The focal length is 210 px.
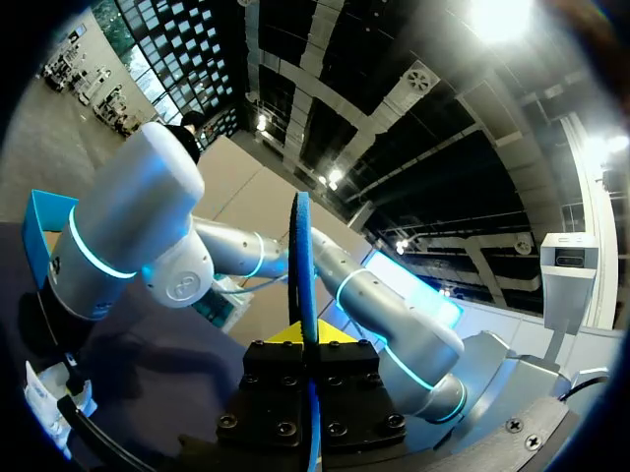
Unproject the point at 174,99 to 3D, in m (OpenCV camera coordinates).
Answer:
(-5.181, -5.289, 5.118)

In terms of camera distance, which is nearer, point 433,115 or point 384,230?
point 433,115

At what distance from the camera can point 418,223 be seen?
738.2 centimetres

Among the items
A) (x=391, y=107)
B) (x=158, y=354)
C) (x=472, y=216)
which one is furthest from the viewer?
(x=472, y=216)

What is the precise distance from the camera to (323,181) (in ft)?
30.599

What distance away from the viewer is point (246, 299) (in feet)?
5.399

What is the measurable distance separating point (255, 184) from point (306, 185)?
8049 mm

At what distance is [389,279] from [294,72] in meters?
6.856

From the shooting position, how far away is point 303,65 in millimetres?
4714

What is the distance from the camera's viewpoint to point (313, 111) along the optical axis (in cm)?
640.0

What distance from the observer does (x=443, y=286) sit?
8277 mm

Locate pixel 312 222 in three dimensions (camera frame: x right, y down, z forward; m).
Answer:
(-0.007, -0.189, 2.153)

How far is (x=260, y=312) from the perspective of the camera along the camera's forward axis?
1.957m

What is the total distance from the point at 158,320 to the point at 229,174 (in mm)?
1998

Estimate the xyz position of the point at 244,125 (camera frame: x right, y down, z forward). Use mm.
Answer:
(-3540, -5975, 9149)

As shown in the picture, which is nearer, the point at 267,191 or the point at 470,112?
the point at 267,191

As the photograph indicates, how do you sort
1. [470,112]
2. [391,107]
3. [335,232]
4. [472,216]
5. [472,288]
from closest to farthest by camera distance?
[335,232] < [470,112] < [391,107] < [472,216] < [472,288]

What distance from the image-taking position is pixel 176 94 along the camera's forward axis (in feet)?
16.477

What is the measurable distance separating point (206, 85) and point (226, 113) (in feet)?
6.607

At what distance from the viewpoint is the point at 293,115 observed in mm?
7026

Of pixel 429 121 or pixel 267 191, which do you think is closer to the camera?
pixel 267 191

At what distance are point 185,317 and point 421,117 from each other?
6.128 metres

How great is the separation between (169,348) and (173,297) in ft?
1.612
